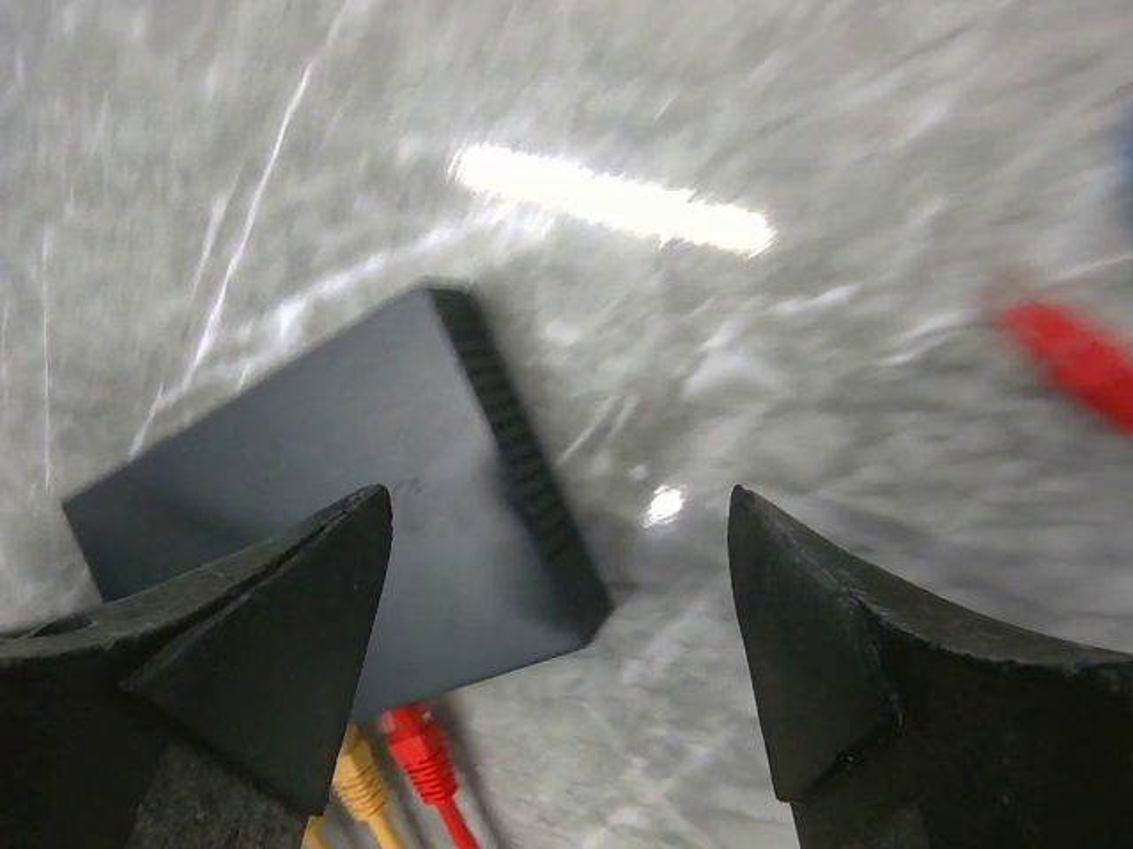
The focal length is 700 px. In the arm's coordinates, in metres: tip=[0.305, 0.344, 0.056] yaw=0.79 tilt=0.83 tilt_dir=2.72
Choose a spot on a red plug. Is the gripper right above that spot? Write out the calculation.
Red plug: pixel (1075, 352)
Spot straight below the gripper: (616, 473)
Offset right in the picture ≈ 0.102 m
Offset up in the picture ≈ 0.033 m
Picture right, in the arm's axes = (cos(yaw), sin(yaw)) = (cos(0.79), sin(0.79)) = (0.704, 0.710)
Picture up, in the arm's axes = (-sin(yaw), cos(yaw)) = (-0.710, 0.704)
Move = offset right · picture right + offset up · picture up = 0.102 · (0.704, 0.710) + 0.033 · (-0.710, 0.704) = (0.048, 0.096) m
Target = tip + move = (0.305, 0.344) + (0.048, 0.096) = (0.353, 0.440) m
Length of the move = √(0.048² + 0.096²) = 0.107 m
Lined up (within 0.02 m)? 0.107 ≥ 0.02, so no
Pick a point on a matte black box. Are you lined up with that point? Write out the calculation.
Matte black box: pixel (402, 405)
Spot straight below the gripper: (616, 473)
Offset right in the picture ≈ -0.049 m
Offset up in the picture ≈ 0.019 m
Picture right, in the arm's axes = (cos(yaw), sin(yaw)) = (cos(0.79), sin(0.79)) = (0.704, 0.710)
Picture up, in the arm's axes = (-sin(yaw), cos(yaw)) = (-0.710, 0.704)
Move = offset right · picture right + offset up · picture up = -0.049 · (0.704, 0.710) + 0.019 · (-0.710, 0.704) = (-0.048, -0.021) m
Target = tip + move = (0.305, 0.344) + (-0.048, -0.021) = (0.257, 0.323) m
Length of the move = √((-0.048)² + (-0.021)²) = 0.052 m
Lined up (within 0.02 m)? 0.052 ≥ 0.02, so no
